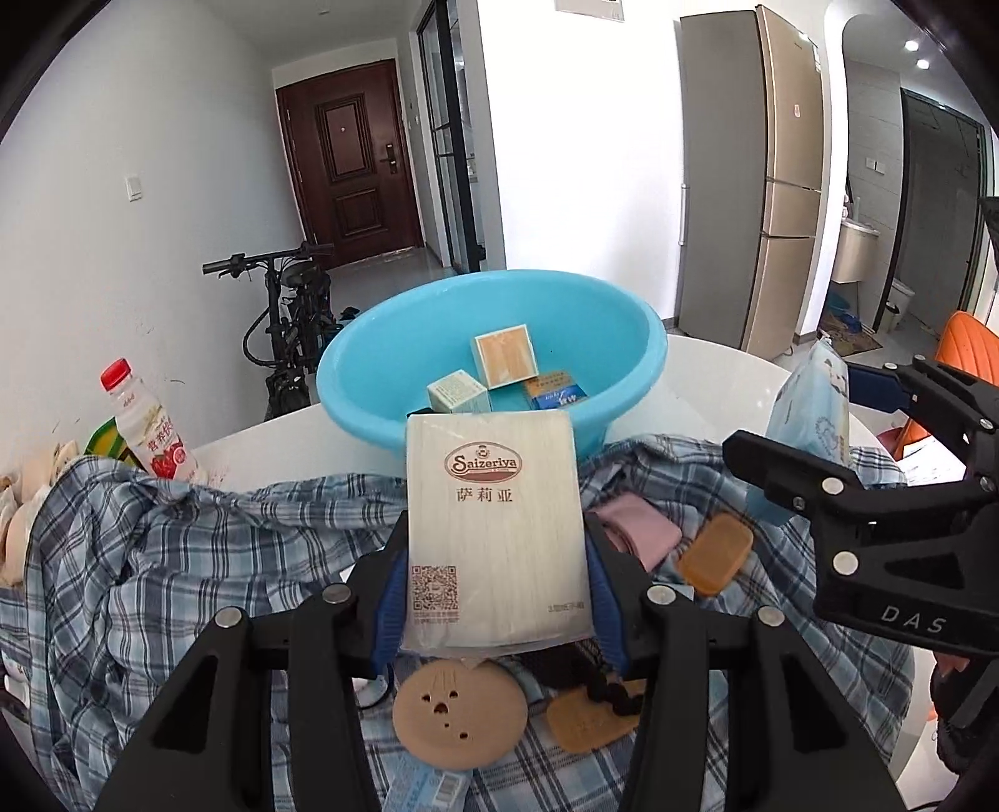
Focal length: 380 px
* **the box near [504, 353] width estimate:** 6.3cm
* **nearer of the blue packet near [810, 415] and the blue bowl near [587, 328]:** the blue packet
* **the box near [504, 353] observed depth:** 40.5cm
